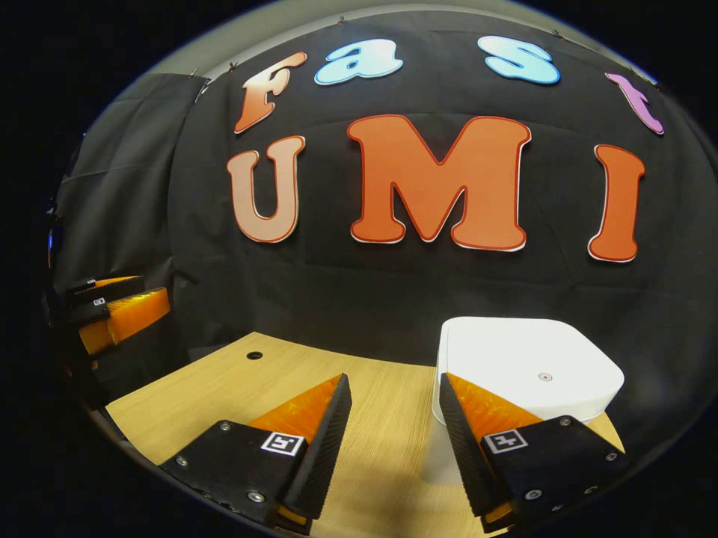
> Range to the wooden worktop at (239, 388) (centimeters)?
48.6 cm from the camera.
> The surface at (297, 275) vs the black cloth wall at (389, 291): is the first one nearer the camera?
no
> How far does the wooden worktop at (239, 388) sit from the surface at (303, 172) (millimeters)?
They're about 609 mm apart.
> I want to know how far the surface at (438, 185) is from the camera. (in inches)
15.4 in or so.
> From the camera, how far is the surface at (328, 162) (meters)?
Roughly 0.452 m from the viewpoint.
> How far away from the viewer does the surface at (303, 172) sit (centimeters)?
Approximately 48.1 cm.
